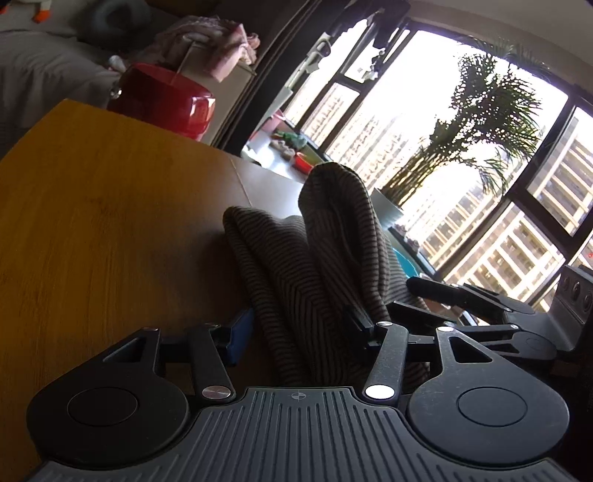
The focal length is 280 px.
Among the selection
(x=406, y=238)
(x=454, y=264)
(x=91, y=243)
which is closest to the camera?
(x=91, y=243)

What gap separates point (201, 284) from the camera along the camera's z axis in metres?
0.175

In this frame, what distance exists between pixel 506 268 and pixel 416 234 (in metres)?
0.809

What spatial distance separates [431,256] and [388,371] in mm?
2205

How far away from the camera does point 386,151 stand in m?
2.515

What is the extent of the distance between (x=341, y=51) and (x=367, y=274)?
13.033ft

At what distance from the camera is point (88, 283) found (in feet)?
0.392

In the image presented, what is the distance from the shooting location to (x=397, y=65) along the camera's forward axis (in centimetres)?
240.3

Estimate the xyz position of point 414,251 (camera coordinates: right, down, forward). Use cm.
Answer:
(92.3, 4.9, 204.4)

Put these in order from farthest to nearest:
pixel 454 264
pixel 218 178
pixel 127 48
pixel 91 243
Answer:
pixel 454 264 → pixel 127 48 → pixel 218 178 → pixel 91 243

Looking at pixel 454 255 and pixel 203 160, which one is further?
pixel 454 255

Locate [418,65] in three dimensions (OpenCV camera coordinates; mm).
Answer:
(1242, -1845, 2209)

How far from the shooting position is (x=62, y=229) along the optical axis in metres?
0.127

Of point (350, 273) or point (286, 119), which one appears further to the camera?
point (286, 119)

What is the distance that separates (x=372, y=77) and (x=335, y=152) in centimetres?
98.0

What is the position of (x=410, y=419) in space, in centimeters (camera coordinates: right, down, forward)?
(2.5, 3.9, 4.9)

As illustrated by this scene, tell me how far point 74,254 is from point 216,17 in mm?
1095

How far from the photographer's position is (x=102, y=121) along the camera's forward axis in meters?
0.242

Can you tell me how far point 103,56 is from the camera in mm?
647

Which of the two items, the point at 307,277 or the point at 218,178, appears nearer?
the point at 307,277

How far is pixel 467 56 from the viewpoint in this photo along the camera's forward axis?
5.290 feet

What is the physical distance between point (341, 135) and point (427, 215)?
1.466 m

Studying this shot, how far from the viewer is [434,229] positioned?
2005mm
